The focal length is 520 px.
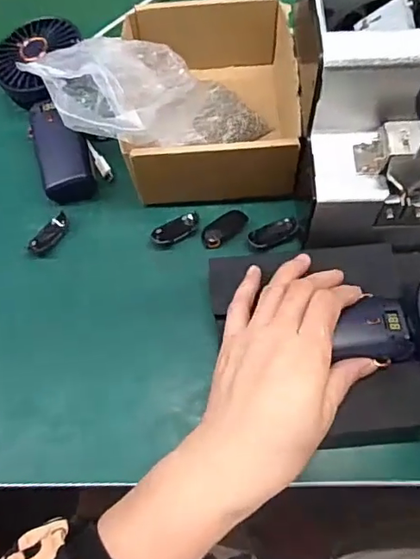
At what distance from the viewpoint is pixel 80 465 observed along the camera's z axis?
362 mm

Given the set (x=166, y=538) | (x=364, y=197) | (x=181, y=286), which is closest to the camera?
(x=166, y=538)

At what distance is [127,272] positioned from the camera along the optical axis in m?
0.422

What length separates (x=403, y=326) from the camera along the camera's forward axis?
0.345 meters

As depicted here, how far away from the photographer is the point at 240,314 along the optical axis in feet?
1.137

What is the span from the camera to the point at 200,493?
0.282m

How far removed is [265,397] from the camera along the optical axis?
295 millimetres

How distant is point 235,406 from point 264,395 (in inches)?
0.71

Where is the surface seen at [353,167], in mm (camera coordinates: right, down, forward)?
(99, -77, 360)

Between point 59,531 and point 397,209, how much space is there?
29.6 centimetres

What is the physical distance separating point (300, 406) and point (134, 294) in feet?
0.576

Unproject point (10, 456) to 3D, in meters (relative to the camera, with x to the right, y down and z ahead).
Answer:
(-0.144, 0.128, 0.371)

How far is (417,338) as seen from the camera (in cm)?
35.0

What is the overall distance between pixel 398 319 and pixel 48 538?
252 millimetres

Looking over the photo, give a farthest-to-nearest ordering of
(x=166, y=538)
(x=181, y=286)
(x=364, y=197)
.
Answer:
(x=181, y=286) → (x=364, y=197) → (x=166, y=538)

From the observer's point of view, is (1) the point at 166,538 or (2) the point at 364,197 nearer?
(1) the point at 166,538

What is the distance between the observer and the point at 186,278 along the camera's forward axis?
0.413 m

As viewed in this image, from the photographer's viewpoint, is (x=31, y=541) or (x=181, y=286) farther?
(x=181, y=286)

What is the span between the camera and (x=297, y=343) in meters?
0.305

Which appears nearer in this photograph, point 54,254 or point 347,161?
point 347,161

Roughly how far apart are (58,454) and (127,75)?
0.283 meters

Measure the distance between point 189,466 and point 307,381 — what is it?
0.082 m

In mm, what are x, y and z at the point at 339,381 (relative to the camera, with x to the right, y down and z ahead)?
(80, 64, 324)
